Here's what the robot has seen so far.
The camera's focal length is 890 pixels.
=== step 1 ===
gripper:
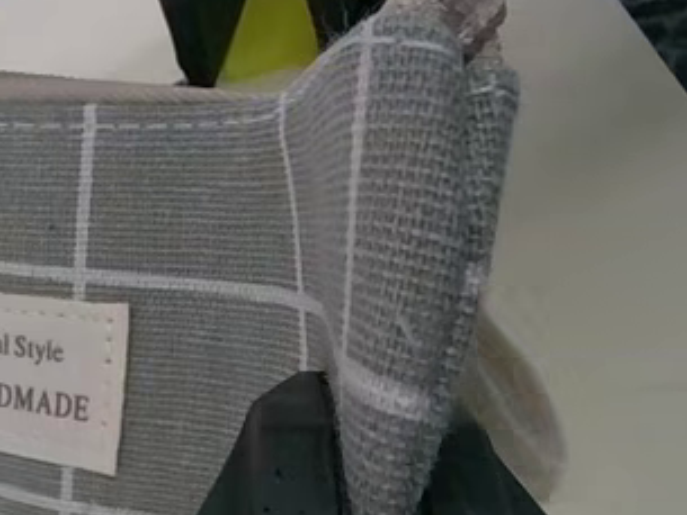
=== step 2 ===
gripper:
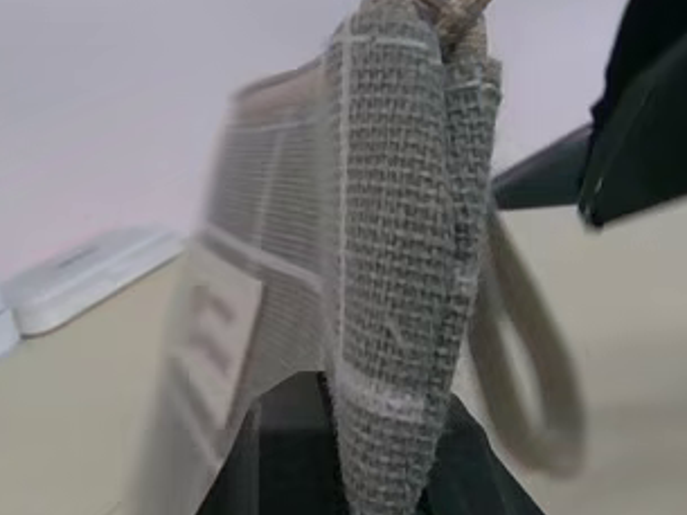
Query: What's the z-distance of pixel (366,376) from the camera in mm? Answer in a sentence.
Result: I'd estimate 68 mm.
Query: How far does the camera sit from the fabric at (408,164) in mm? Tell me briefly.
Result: Approximately 71 mm.
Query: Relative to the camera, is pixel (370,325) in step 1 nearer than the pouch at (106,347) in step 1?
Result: Yes
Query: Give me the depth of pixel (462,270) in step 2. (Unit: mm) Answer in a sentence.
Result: It's 70 mm away.
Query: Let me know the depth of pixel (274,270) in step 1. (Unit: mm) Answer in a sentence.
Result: I'd say 108 mm.
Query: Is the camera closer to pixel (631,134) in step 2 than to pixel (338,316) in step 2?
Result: No
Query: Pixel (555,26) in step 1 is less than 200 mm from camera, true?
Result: No
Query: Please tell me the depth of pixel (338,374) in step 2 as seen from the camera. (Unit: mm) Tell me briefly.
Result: Roughly 70 mm.
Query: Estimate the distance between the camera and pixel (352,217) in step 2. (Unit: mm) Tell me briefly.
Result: 72 mm from the camera.
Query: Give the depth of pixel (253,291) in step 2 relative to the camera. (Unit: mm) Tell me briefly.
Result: Roughly 160 mm.
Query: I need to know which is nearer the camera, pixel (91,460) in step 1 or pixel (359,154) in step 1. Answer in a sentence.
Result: Pixel (359,154) in step 1 is nearer the lens.
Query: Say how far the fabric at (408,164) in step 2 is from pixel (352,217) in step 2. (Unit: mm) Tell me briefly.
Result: Estimated: 6 mm.
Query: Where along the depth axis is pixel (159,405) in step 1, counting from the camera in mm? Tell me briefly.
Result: Depth: 120 mm.
